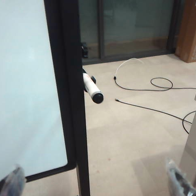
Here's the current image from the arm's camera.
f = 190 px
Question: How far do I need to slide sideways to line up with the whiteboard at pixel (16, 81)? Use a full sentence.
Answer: The side offset from the fingertips to the whiteboard at pixel (16, 81) works out to 120 mm to the left.

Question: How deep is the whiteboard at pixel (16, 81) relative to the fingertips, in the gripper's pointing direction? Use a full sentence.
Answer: Ignoring sideways offset, the whiteboard at pixel (16, 81) is ahead of the fingertips along the tool axis by 155 mm.

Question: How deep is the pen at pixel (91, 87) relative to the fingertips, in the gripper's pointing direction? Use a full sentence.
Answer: The forward distance from the fingertips along the gripper's axis to the pen at pixel (91, 87) is 160 mm.

